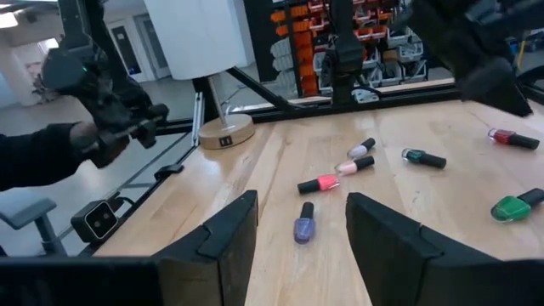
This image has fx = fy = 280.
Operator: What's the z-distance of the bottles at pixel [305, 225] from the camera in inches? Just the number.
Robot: 13.0
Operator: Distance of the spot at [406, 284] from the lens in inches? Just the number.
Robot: 2.5
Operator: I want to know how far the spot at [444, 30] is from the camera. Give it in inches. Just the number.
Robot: 14.1
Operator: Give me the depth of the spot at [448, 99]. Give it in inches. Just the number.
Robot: 24.9
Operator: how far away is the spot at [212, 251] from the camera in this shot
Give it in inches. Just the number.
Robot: 2.4
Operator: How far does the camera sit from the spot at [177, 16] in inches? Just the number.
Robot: 19.9
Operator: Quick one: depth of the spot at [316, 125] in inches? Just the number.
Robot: 25.8
